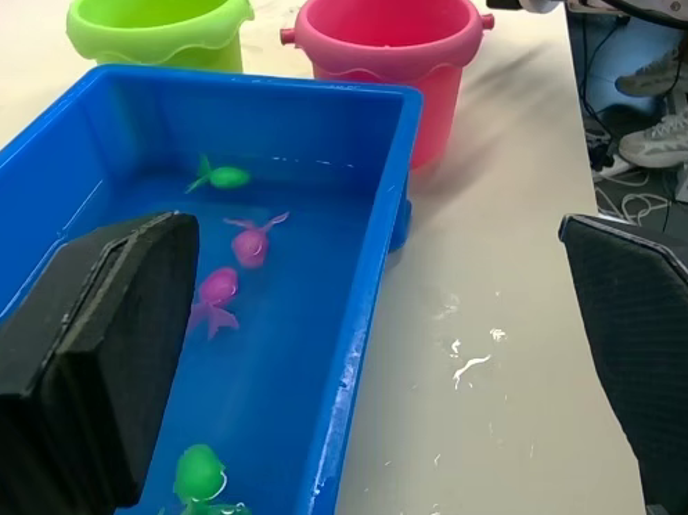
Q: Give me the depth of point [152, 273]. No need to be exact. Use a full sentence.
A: The estimated depth of point [152, 273] from the camera is 3 inches.
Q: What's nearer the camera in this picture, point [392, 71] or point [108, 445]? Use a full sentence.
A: Weighing point [392, 71] against point [108, 445] for camera distance, the nearer is point [108, 445].
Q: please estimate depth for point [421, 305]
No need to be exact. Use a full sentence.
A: The depth of point [421, 305] is 11 inches.
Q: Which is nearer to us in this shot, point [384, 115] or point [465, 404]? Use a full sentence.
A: Between point [384, 115] and point [465, 404], the lens is nearest to point [465, 404].
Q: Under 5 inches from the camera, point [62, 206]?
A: No
